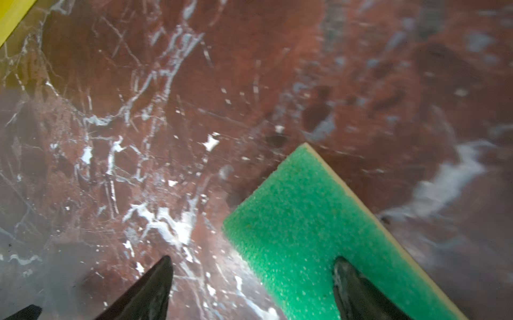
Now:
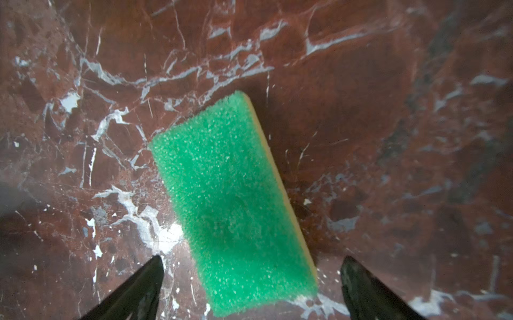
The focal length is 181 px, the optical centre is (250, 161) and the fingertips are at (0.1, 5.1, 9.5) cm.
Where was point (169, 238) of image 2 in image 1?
[185, 228]
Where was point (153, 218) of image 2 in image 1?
[167, 216]
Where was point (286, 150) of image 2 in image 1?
[240, 92]
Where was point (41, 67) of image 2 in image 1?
[65, 141]
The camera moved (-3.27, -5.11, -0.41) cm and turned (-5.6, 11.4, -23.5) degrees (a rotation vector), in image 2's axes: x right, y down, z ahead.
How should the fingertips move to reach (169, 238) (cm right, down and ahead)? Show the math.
Match in image 1: (185, 228)
Lens distortion: small
With the camera's turn undone = (185, 228) rotated by (5.6, -11.4, 23.5) degrees = (123, 174)
Shift in y = 174 - 238 = -64 px
Pixels from centre = 174 - 161 = 13 px
Depth = (focal length × move down - pixels from centre × move ahead) / shift = (181 × (-5.11) - 13 × (-0.41)) / (-64) = (-924.91 - (-5.33)) / (-64) = -919.58 / (-64) = 14.4 cm
Right of the camera ≈ -6.5 cm
Down from the camera ≈ 5.8 cm
From the fingertips = (right, down, depth) - fingertips = (-6.5, 5.8, 14.4) - (0.1, 5.1, 9.5) = (-6.6, 0.7, 4.9) cm
Between the fingers? no
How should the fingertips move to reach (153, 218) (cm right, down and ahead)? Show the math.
Match in image 1: (167, 216)
Lens distortion: small
With the camera's turn undone = (167, 216) rotated by (5.6, -11.4, 23.5) degrees = (107, 154)
Shift in y = 154 - 218 = -64 px
Pixels from centre = 154 - 161 = -7 px
Depth = (focal length × move down - pixels from centre × move ahead) / shift = (181 × (-5.11) - (-7) × (-0.41)) / (-64) = (-924.91 - 2.87) / (-64) = -927.78 / (-64) = 14.5 cm
Right of the camera ≈ -7.8 cm
Down from the camera ≈ 4.3 cm
From the fingertips = (right, down, depth) - fingertips = (-7.8, 4.3, 14.5) - (0.1, 5.1, 9.5) = (-7.9, -0.8, 5.0) cm
Between the fingers? no
